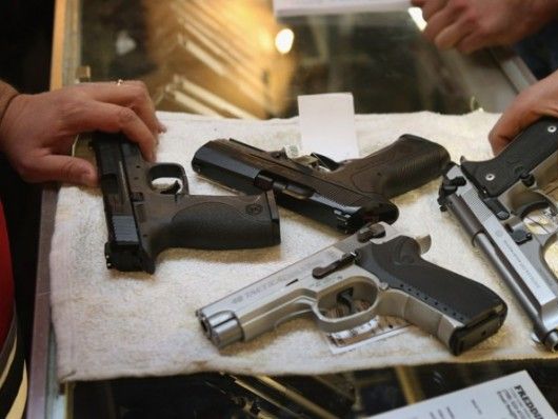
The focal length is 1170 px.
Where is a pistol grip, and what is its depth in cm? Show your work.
Location: (435, 293)
Edges: (364, 246), (495, 332)
Size in the image = √((495 − 364)² + (332 − 246)²) = 157 px
True size ≈ 10.5 cm
Distance from the camera = focal length × true size ÷ size in the image = 1170 × 10.5 ÷ 157 = 78.2 cm
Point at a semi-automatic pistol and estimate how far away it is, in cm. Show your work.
Location: (356, 285)
Edges: (196, 313), (493, 292)
Size in the image = √((493 − 196)² + (313 − 292)²) = 298 px
True size ≈ 20.1 cm
Distance from the camera = focal length × true size ÷ size in the image = 1170 × 20.1 ÷ 298 = 78.9 cm
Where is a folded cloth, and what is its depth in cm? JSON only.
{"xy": [198, 280], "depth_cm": 81.8}
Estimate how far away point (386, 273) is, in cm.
79.9
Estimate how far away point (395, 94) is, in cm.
103.1
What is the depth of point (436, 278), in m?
0.795
